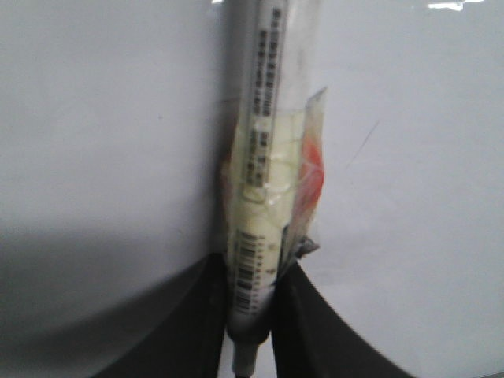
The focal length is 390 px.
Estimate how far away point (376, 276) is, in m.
0.14
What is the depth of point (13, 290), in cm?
11.2
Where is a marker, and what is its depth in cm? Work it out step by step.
Pixel: (264, 165)
Opposite edges: (231, 183), (296, 190)
Size in the image = sqrt((296 - 231)^2 + (190 - 183)^2) = 65 px
Actual size: about 1.6 cm
Depth = focal length * actual size / size in the image = 390 * 1.6 / 65 = 9.6 cm
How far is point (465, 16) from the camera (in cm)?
10.8
